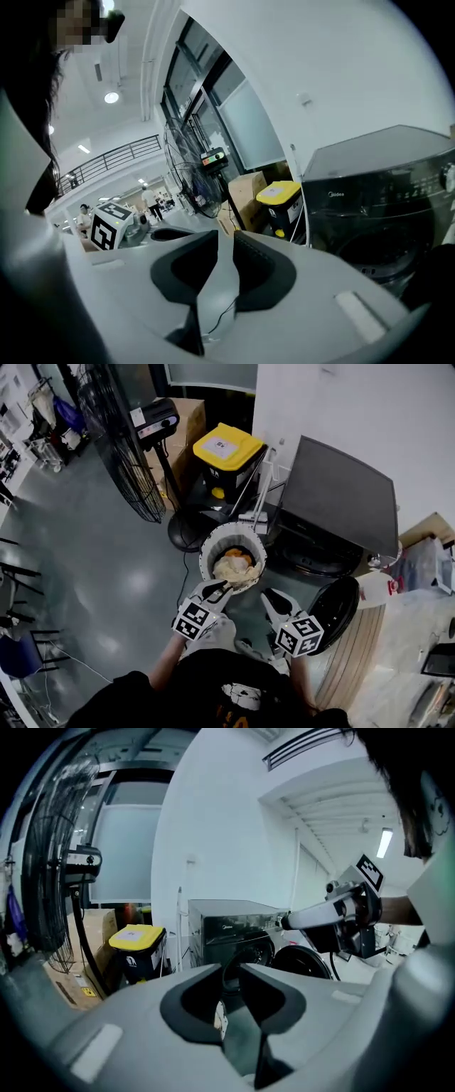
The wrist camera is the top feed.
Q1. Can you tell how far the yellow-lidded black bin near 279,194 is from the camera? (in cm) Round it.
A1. The depth is 91 cm.

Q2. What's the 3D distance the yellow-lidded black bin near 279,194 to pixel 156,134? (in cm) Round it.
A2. Straight line: 539 cm.

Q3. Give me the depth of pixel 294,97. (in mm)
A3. Pixel 294,97 sits about 691 mm away.

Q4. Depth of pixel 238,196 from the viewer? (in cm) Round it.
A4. Depth: 147 cm.

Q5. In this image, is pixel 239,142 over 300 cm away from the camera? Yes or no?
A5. No

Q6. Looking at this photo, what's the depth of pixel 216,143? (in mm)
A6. The camera is 2211 mm from pixel 216,143.

